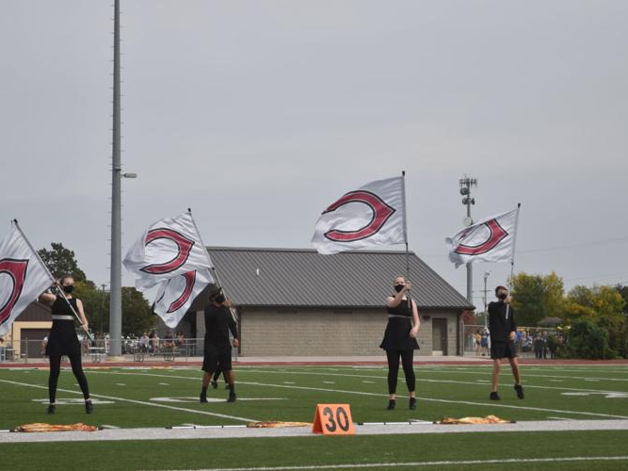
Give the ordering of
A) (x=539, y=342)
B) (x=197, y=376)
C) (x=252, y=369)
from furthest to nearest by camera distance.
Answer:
(x=539, y=342)
(x=252, y=369)
(x=197, y=376)

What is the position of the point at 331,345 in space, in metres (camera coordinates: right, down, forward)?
(1.00, 6.15, 62.75)

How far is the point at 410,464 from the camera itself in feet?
33.0

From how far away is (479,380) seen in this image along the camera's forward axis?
1086 inches

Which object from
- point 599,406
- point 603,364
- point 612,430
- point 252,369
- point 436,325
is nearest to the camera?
point 612,430

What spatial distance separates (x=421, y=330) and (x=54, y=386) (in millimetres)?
50434

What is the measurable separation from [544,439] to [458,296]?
5535 cm

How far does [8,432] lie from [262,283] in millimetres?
50927

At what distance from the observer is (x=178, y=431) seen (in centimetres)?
1298

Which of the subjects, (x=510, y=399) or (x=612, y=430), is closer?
(x=612, y=430)

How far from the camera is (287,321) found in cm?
6219

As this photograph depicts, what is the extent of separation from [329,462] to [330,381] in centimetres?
1662

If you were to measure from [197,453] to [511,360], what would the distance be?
927 cm

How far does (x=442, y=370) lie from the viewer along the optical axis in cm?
3550

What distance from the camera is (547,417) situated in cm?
1526

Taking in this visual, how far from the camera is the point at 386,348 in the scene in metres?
16.8

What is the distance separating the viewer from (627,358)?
5129 cm

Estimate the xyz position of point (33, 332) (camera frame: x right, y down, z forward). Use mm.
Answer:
(-16400, 5697, 65431)

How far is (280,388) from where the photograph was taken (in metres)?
23.5

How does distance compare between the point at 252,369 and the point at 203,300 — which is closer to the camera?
the point at 252,369

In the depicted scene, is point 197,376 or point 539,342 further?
point 539,342

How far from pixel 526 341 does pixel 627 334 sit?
14564 mm

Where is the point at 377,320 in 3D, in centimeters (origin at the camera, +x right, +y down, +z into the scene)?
(362, 489, 6419)
